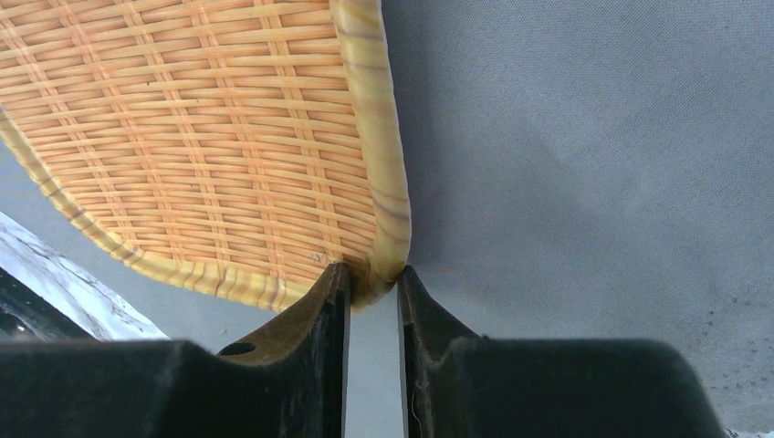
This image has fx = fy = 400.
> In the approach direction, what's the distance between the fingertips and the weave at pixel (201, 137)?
around 4.1 cm
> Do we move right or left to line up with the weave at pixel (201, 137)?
left
